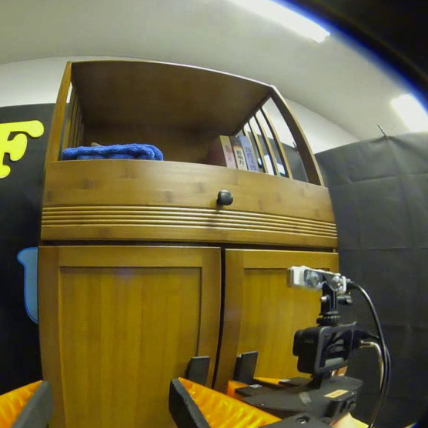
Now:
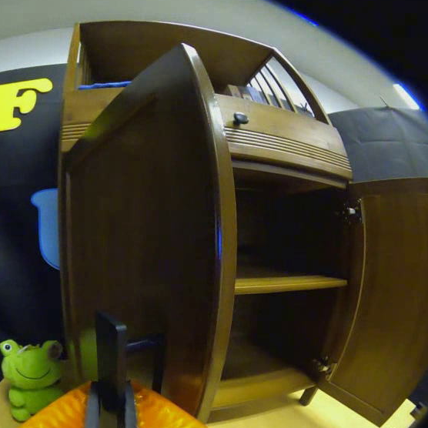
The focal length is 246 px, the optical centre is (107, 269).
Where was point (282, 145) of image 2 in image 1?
[265, 222]
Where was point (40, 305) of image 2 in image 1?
[23, 356]
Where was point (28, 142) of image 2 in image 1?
[15, 191]
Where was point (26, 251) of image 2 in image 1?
[10, 306]
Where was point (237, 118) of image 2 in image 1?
[221, 197]
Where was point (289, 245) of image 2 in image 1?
hidden
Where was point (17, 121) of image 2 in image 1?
[6, 169]
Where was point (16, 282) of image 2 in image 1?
[0, 333]
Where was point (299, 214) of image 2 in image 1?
hidden
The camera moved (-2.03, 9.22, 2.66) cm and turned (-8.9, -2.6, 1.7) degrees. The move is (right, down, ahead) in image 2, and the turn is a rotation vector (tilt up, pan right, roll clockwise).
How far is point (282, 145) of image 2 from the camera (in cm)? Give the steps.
Match in image 1: (265, 222)
Lens distortion: too large to triangulate
Depth by eye ≈ 29.3 cm
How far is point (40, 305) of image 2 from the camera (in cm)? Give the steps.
Match in image 1: (23, 356)
Lens distortion: too large to triangulate
Depth by eye ≈ 83.0 cm
